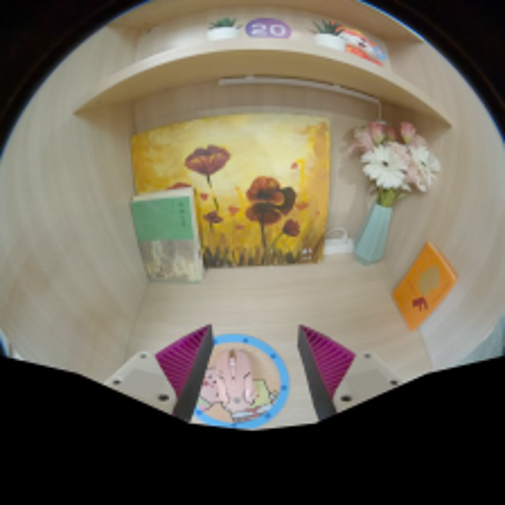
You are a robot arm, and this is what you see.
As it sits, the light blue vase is 19 cm tall.
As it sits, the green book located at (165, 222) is 23 cm tall.
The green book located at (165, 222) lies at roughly 44 cm from the camera.
